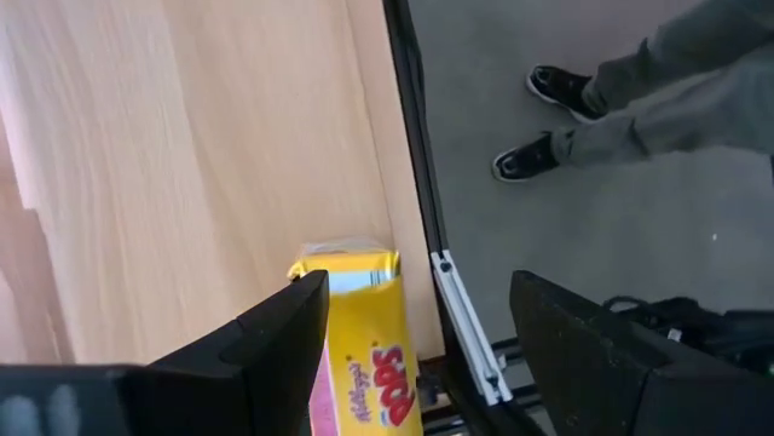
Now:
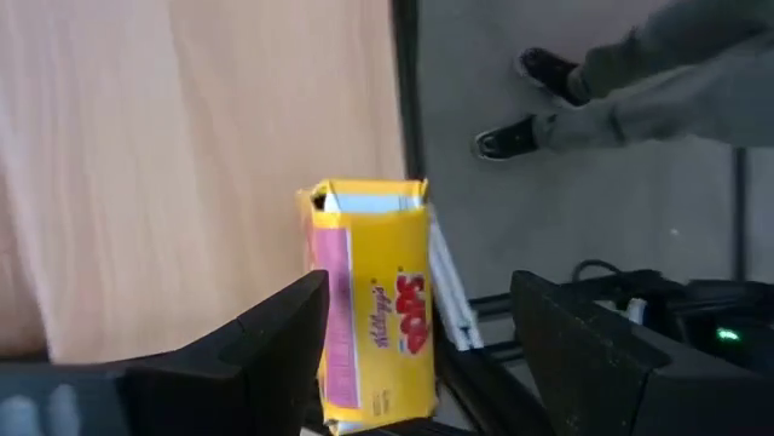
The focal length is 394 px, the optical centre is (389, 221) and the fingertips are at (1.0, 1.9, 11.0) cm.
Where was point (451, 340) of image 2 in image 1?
[480, 392]
